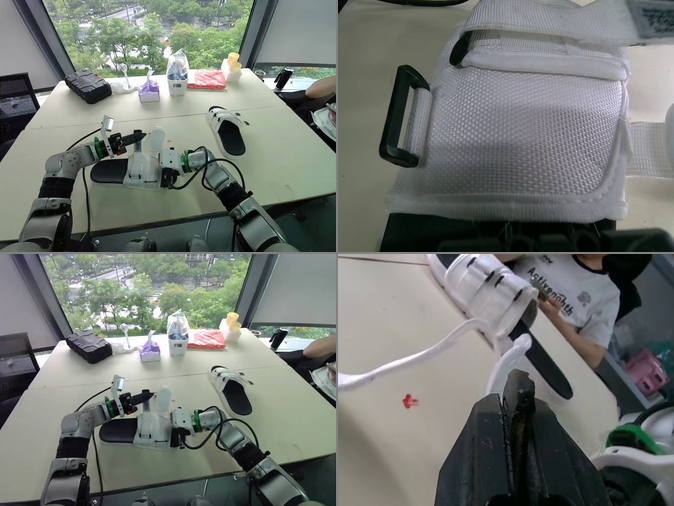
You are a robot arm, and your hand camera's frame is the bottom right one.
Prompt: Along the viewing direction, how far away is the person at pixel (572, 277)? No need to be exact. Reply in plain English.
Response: 108 cm.

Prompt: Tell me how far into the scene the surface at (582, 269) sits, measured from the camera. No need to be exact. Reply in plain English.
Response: The camera is 110 cm from the surface at (582, 269).

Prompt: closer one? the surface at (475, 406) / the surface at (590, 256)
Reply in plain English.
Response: The nearer one is the surface at (475, 406).

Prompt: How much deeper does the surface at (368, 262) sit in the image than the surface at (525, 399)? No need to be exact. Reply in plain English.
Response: 21 cm farther.

